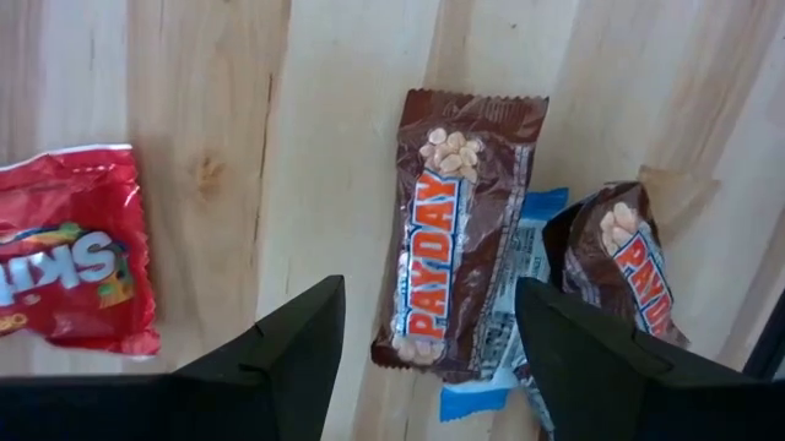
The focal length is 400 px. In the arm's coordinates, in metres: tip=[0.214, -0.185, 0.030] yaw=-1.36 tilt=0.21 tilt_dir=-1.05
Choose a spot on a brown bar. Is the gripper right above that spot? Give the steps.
Brown bar: at (458, 233)
Where the gripper would land: (414, 265)
Offset right in the picture ≈ 0.013 m
Offset up in the picture ≈ 0.010 m
Picture right, in the arm's axes = (cos(yaw), sin(yaw)) = (cos(-1.36), sin(-1.36)) = (0.209, -0.978)
Picture up, in the arm's axes = (-sin(yaw), cos(yaw)) = (0.978, 0.209)
Move = offset right × picture right + offset up × picture up = 0.013 × (0.209, -0.978) + 0.010 × (0.978, 0.209) = (0.012, -0.011) m
Goal = tip + move = (0.214, -0.185) + (0.012, -0.011) = (0.226, -0.196) m
Distance to move = √(0.012² + (-0.011)²) = 0.016 m
Lined up (within 0.02 m)? 0.016 < 0.02, so yes
